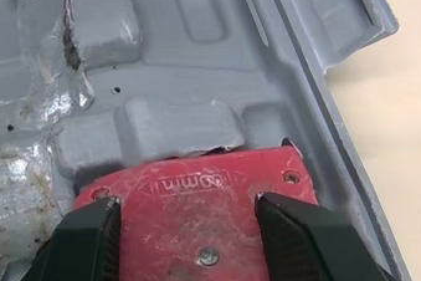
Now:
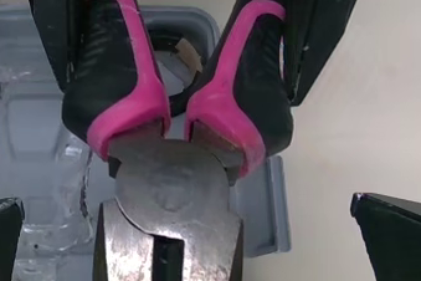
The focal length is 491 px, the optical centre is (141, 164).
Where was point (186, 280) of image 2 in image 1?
moved
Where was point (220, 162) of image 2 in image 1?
moved
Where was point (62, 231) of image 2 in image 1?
[45, 101]
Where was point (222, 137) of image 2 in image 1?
moved
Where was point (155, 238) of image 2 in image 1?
moved
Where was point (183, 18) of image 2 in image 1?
out of view
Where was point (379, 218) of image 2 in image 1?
on the gripper
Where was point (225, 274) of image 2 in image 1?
moved
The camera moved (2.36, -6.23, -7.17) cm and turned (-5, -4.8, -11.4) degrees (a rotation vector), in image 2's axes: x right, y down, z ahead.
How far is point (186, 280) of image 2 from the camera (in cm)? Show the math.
In image 1: it moved, so can't triangulate
Depth ≈ 8.7 cm
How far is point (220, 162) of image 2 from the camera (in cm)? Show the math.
In image 1: it moved, so can't triangulate
Depth ≈ 9.6 cm
